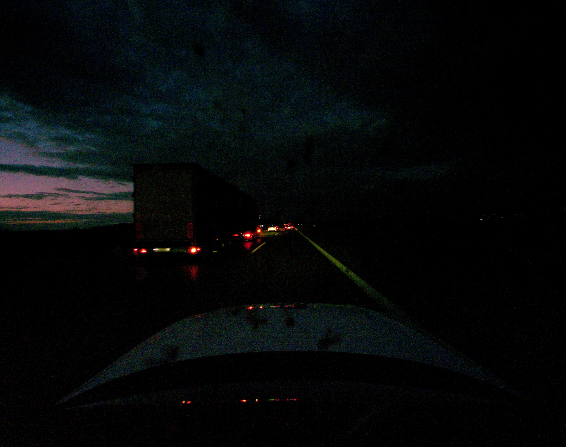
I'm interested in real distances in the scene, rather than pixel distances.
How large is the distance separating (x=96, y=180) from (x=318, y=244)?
11943mm

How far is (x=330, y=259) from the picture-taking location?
29.0 feet

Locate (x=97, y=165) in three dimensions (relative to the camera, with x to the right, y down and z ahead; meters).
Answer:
(-5.90, -1.74, 6.59)

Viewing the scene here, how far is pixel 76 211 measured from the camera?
6.51m

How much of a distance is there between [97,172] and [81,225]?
1.68 m

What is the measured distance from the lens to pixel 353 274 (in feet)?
20.2

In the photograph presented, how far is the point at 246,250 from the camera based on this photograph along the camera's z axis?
12.5 meters

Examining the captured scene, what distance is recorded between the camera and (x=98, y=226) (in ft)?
21.9

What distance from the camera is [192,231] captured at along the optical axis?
25.9 ft

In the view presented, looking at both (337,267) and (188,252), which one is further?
(188,252)

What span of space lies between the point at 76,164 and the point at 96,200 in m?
1.15

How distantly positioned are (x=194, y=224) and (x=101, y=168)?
327cm

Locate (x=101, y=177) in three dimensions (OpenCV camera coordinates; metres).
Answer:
(-5.97, -1.42, 6.83)

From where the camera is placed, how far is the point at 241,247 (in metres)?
14.1

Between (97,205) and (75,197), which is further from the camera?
(97,205)

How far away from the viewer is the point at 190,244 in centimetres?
807

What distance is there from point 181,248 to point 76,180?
3.66 meters

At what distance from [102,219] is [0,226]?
6.03 m

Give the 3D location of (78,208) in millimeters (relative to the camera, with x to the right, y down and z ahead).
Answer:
(-6403, -421, 6512)

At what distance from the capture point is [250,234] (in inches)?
772
